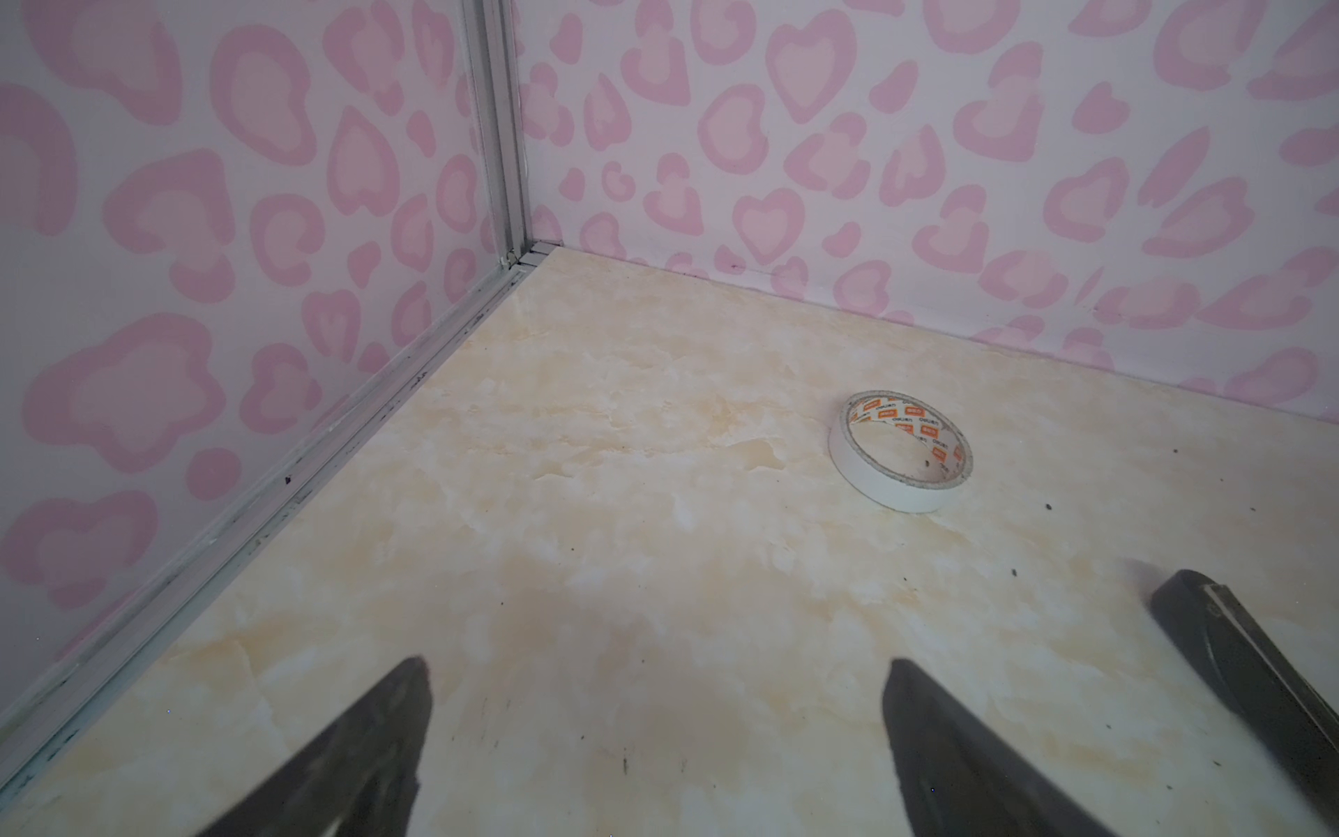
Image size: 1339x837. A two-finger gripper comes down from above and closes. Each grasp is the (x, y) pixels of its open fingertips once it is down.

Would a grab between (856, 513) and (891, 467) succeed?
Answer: Yes

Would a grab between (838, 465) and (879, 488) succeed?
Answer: No

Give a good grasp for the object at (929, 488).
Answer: [[926, 473], [972, 499]]

